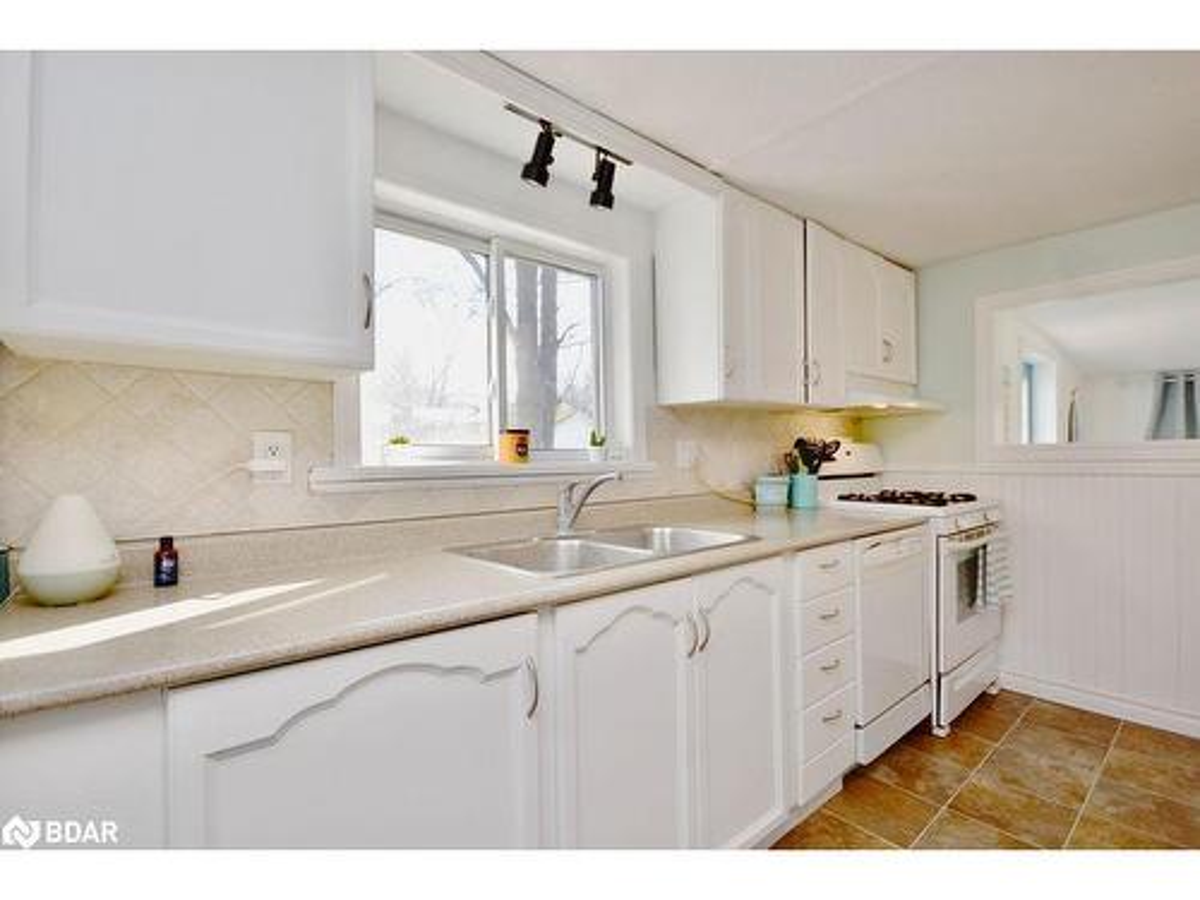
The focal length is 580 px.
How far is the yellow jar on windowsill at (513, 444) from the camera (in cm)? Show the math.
Endpoints: (513, 428), (513, 463)
Real size ≈ 11.5 cm
Apparent size = 463 − 428 = 35 px
Distance from the camera = focal length × real size ÷ apparent size = 580 × 11.5 ÷ 35 = 190.6 cm
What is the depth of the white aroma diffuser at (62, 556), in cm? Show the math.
Endpoints: (68, 494), (68, 605)
Real size ≈ 19.7 cm
Apparent size = 605 − 494 = 111 px
Distance from the camera = focal length × real size ÷ apparent size = 580 × 19.7 ÷ 111 = 102.9 cm
